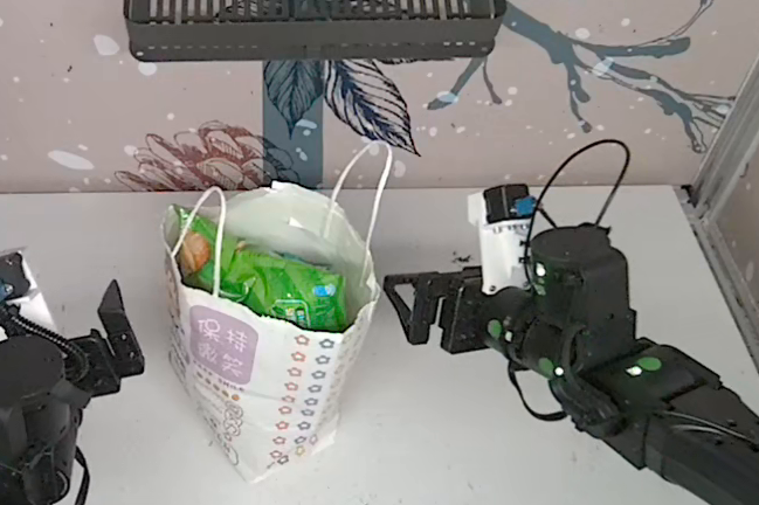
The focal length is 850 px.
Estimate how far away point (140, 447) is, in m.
0.98
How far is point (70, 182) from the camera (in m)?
1.25
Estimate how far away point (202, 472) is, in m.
0.96
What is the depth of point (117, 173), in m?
1.24
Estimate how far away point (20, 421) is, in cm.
54.5
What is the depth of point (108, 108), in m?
1.15
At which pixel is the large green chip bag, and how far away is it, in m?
(208, 258), 0.845 m
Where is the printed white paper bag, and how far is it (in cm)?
(268, 324), 77.8 cm
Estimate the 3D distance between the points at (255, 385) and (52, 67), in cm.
52.6
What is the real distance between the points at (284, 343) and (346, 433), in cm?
24.8
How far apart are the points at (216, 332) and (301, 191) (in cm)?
18.2
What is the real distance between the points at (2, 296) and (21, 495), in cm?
14.4
